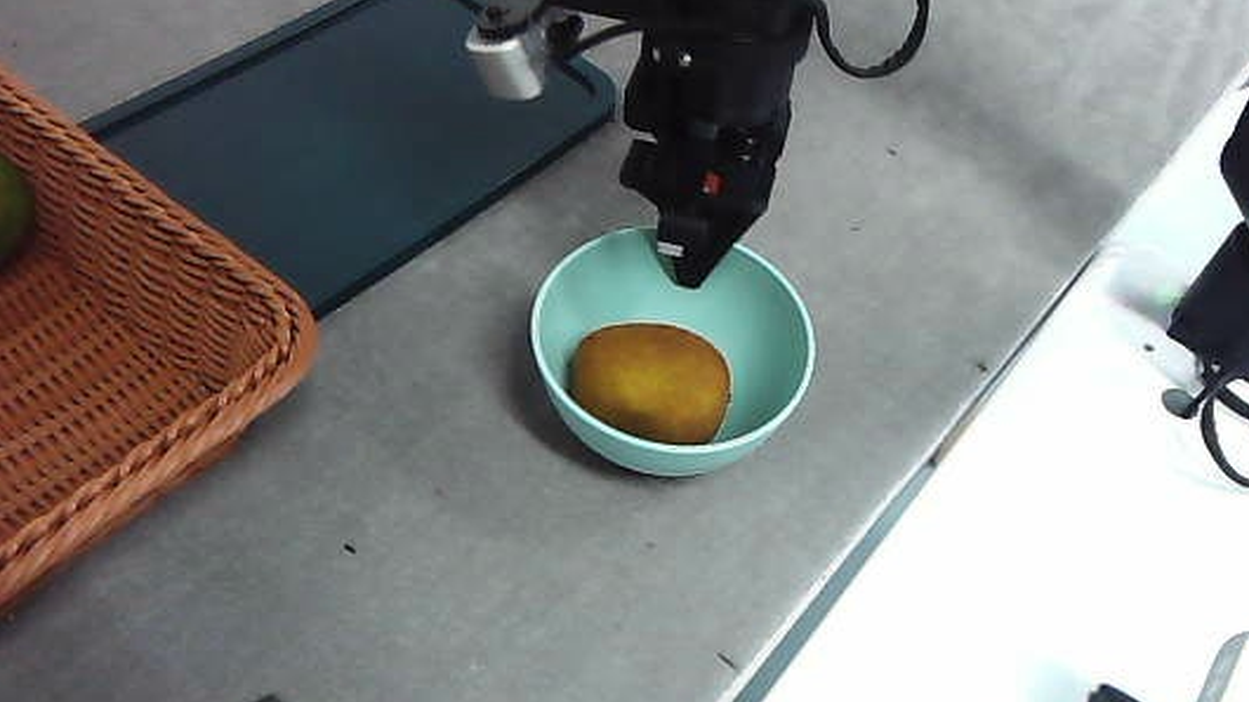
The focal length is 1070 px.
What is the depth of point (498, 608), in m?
0.43
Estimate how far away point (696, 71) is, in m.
0.40
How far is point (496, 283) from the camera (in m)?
0.52
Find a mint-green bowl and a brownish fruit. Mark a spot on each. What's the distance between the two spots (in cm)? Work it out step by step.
Mint-green bowl: pixel (748, 309), depth ≈ 50.3 cm
Brownish fruit: pixel (653, 380), depth ≈ 45.7 cm
Offset across the image ≈ 5.6 cm
Depth offset = 50.3 − 45.7 = 4.6 cm
Straight-line distance = √(offset across the image² + depth offset²) = √(5.6² + 4.6²) = 7.2 cm
